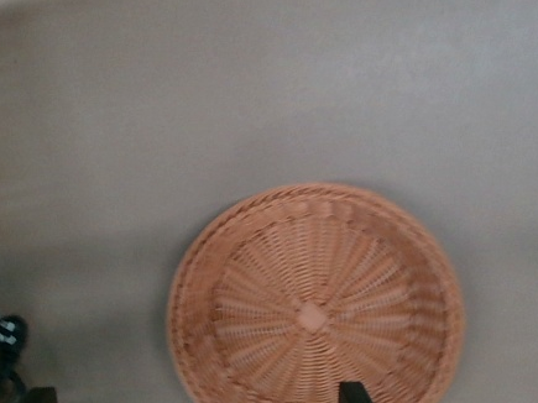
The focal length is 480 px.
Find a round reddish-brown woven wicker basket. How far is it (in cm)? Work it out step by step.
Location: (315, 287)
Edges: (179, 372), (449, 266)
Size in pixels = √((449 - 179)² + (372 - 266)²) = 290 px
True size ≈ 28.9 cm
Distance = focal length · true size / size in pixels = 480 · 28.9 / 290 = 47.8 cm
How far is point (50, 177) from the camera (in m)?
0.520
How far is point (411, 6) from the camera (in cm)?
46.9
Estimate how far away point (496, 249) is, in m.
0.508
